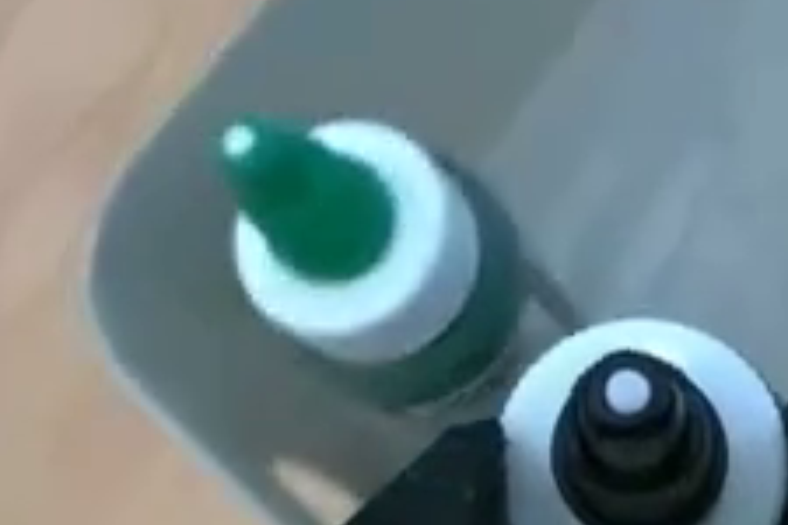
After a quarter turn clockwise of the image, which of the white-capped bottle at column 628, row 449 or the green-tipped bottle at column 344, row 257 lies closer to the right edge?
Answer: The green-tipped bottle.
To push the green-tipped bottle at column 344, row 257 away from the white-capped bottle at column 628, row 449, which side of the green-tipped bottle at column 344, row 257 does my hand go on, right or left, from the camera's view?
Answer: Right.
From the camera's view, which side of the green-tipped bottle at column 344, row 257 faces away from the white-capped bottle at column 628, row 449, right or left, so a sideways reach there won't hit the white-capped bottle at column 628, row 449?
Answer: Left.
